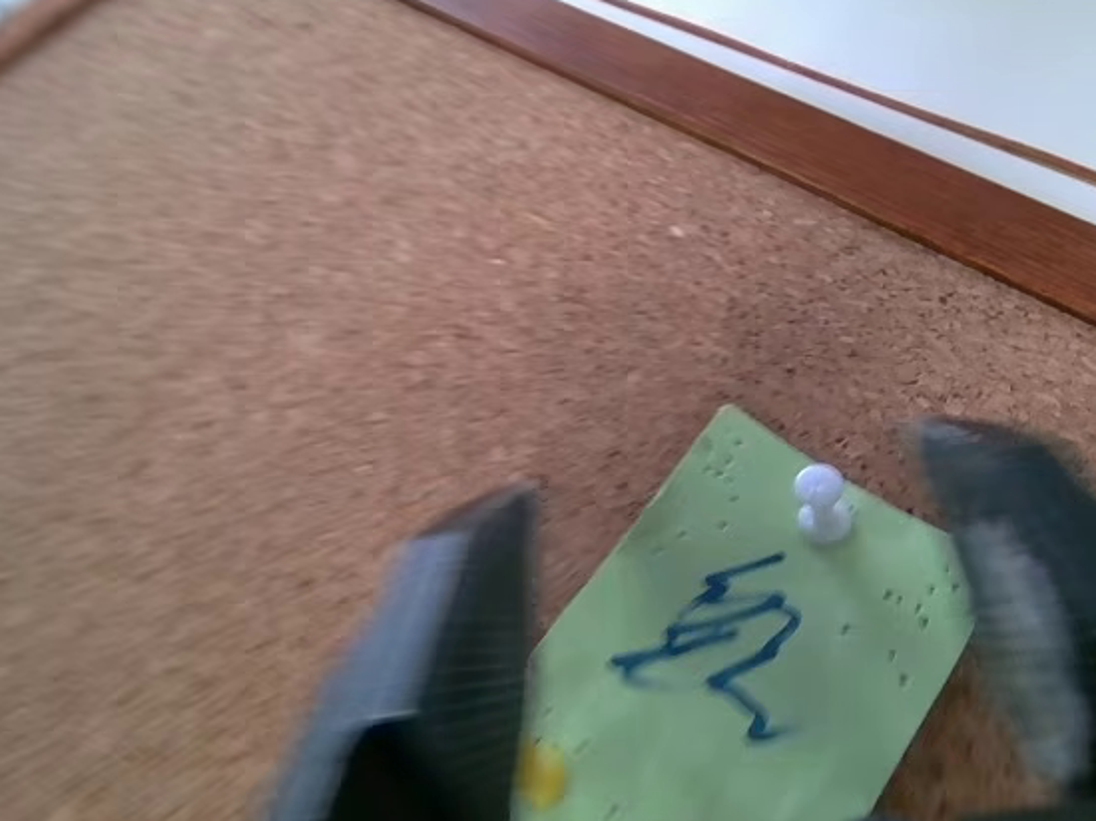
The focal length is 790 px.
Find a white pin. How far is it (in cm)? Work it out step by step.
Location: (823, 519)
Edges: (821, 464), (826, 542)
Size in pixels = sqrt((826 - 821)^2 + (542 - 464)^2) = 78 px
Physical size: about 1.3 cm
Distance = focal length * physical size / size in pixels = 790 * 1.3 / 78 = 13.2 cm
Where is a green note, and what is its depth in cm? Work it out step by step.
Location: (768, 718)
Edges: (573, 600), (881, 786)
Size in pixels = sqrt((881 - 573)^2 + (786 - 600)^2) = 360 px
Physical size: about 5.4 cm
Distance = focal length * physical size / size in pixels = 790 * 5.4 / 360 = 11.8 cm
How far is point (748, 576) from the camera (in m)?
0.129
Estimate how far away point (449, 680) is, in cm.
7.5
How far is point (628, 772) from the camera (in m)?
0.117
